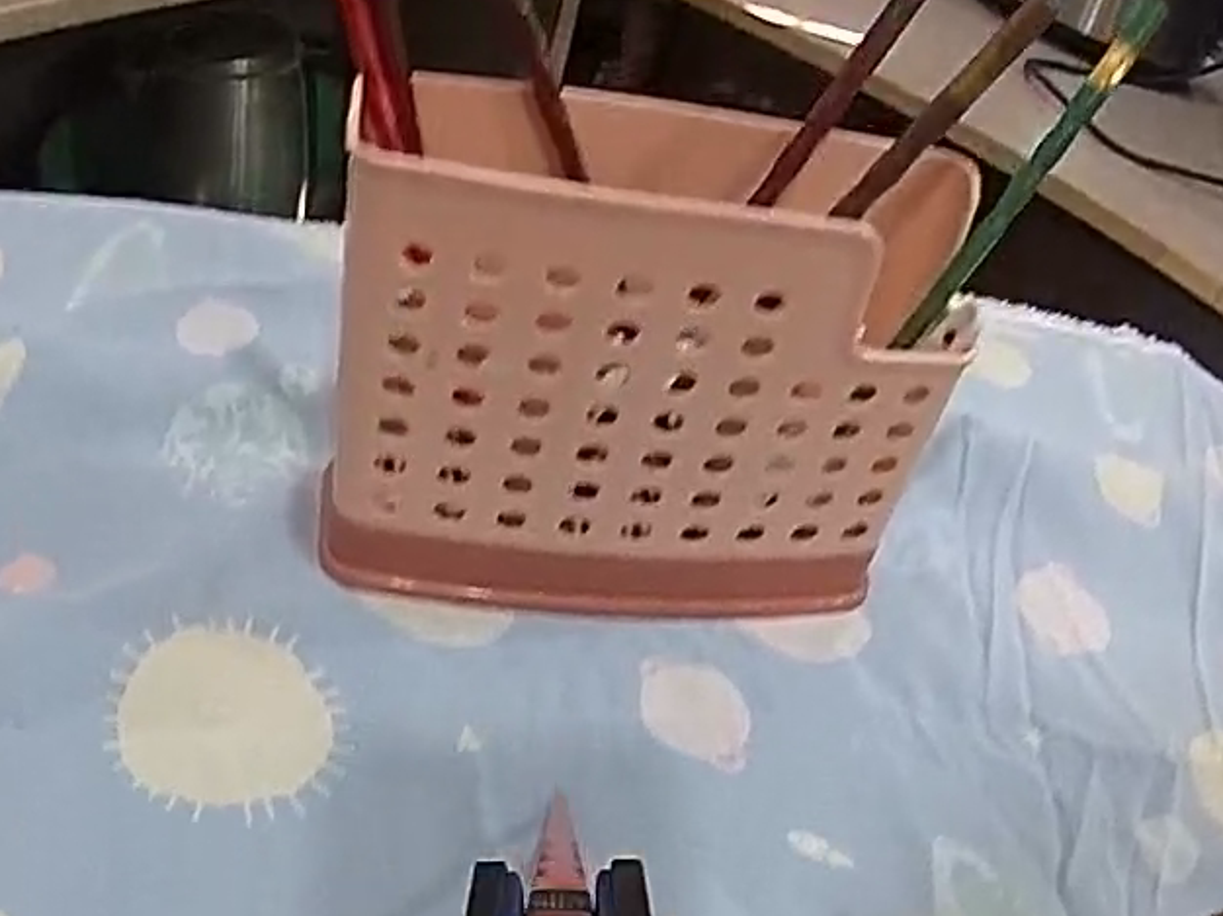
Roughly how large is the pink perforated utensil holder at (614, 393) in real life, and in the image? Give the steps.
Real size ≈ 16.0 cm
Edges: (620, 613), (675, 104)
Size in pixels = √((675 - 620)² + (613 - 104)²) = 512 px
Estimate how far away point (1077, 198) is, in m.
0.691
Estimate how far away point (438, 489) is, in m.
0.355
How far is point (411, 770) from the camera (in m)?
0.332
